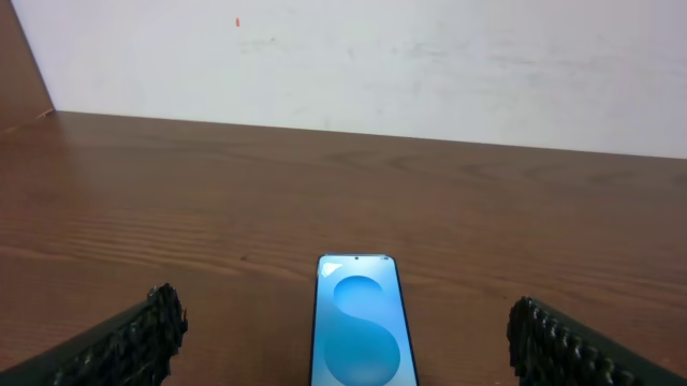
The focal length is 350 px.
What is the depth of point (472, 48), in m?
0.535
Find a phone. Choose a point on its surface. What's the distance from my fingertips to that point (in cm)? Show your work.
Where the fingertips would meet: at (342, 316), depth ~ 9.5 cm
Phone: at (361, 350), depth ~ 25.8 cm
Ahead = object depth - fingertip depth = 25.8 - 9.5 = 16.3 cm
Right of the fingertips ~ 1.2 cm
Down from the fingertips ~ 8.3 cm
Straight-line distance = sqrt(ahead**2 + right**2 + down**2) = sqrt(16.3**2 + 1.2**2 + 8.3**2) = 18.3 cm
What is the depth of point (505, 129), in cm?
59.8
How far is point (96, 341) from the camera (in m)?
0.068
